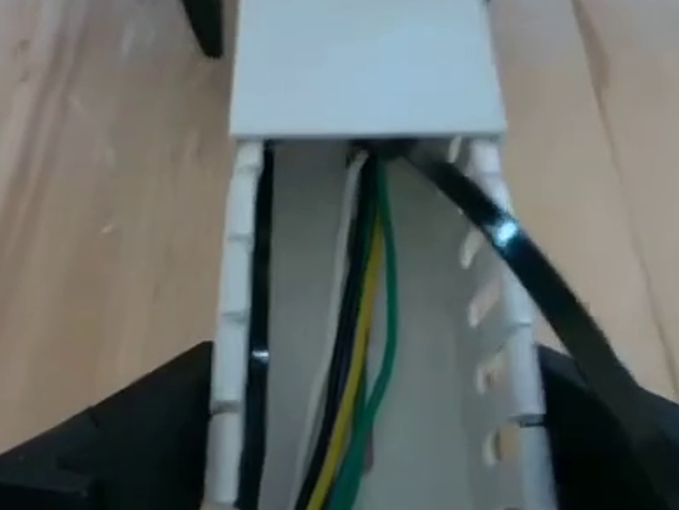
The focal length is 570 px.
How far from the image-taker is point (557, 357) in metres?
0.097

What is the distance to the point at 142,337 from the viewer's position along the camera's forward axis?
0.440ft

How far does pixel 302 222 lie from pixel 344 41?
1.94 inches

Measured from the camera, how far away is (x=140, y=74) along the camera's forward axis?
171 mm

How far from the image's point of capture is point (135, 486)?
6.5 centimetres

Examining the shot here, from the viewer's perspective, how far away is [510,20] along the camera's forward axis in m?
0.188

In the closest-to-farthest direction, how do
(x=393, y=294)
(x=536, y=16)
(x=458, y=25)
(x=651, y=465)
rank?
1. (x=651, y=465)
2. (x=458, y=25)
3. (x=393, y=294)
4. (x=536, y=16)

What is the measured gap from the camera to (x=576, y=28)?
18.7cm

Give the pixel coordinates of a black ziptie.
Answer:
(526, 276)

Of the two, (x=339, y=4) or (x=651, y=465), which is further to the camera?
(x=339, y=4)

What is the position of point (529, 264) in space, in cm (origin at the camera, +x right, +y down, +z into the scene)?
(2.7, 0.1, 8.4)

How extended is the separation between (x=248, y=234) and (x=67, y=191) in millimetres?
82

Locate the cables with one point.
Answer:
(360, 355)

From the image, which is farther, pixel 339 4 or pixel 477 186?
pixel 339 4

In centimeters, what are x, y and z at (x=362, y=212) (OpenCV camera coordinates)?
(0.5, -1.1, 14.4)

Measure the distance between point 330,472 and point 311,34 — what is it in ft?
0.299

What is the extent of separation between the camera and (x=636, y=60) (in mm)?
182

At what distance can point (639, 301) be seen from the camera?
5.71 inches

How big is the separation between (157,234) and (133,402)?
79 mm
